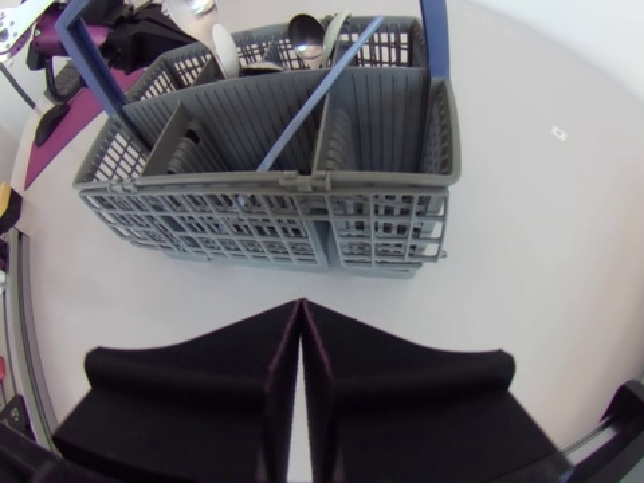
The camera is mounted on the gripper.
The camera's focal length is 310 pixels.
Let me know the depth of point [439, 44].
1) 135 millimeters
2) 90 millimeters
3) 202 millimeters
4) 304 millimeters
1
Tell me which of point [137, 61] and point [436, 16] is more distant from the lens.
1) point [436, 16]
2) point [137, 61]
2
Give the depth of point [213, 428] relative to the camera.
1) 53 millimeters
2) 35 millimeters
2
